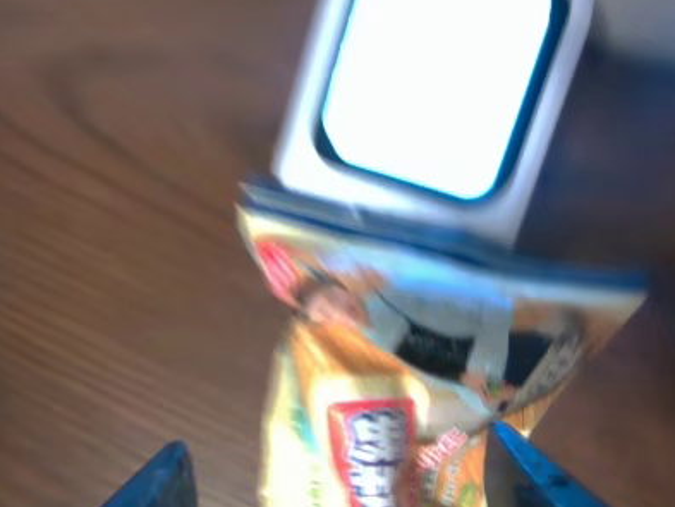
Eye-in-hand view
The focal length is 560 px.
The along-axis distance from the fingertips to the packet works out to 6 centimetres.
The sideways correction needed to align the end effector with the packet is 3 centimetres to the right.
